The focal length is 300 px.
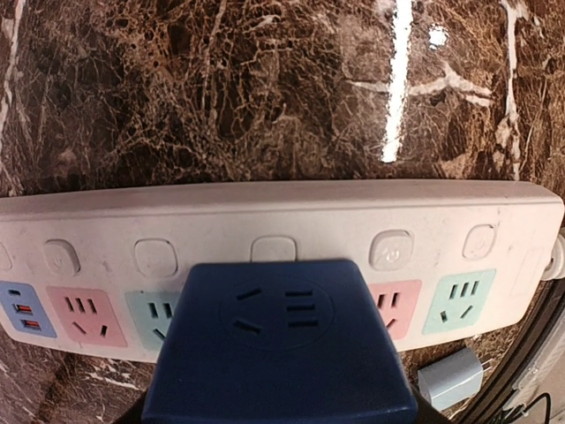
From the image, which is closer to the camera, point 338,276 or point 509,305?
point 338,276

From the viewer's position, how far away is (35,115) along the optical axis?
0.103 meters

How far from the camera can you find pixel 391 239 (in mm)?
101

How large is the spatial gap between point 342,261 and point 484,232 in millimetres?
62

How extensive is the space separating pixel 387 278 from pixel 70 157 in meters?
0.142

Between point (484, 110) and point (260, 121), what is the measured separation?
0.338 ft

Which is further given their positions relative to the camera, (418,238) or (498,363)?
(498,363)

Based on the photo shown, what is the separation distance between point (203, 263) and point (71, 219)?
5.3 centimetres

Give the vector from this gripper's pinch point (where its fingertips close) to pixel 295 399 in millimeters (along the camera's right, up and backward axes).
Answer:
(2, 17, 39)

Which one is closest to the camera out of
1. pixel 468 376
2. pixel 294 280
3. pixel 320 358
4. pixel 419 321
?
pixel 320 358

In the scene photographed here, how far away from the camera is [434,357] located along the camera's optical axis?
0.582 ft

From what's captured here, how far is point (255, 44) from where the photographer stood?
0.329 ft

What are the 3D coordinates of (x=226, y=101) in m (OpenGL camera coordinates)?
(-0.018, 0.042, -0.108)

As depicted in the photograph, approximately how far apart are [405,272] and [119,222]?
0.106 metres

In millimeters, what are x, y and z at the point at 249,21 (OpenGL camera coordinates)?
(-9, 70, -96)

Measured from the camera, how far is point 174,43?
98mm

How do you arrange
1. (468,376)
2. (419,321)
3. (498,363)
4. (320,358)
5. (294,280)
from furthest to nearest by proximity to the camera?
(498,363) → (468,376) → (419,321) → (294,280) → (320,358)

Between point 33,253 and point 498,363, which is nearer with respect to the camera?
point 33,253

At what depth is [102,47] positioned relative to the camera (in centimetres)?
9.5

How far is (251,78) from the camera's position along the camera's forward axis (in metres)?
0.105

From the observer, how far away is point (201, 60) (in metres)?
0.101

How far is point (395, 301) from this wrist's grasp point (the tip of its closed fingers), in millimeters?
53

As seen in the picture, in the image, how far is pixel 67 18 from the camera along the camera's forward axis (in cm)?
8.8

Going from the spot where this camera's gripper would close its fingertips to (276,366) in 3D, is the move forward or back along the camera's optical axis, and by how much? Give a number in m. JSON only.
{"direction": "back", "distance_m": 0.030}

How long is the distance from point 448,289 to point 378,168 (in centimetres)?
5.9

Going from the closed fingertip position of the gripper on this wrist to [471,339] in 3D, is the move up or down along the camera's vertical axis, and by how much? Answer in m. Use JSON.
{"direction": "down", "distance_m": 0.037}

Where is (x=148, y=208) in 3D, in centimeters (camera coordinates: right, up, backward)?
(-4.3, 0.2, -9.6)
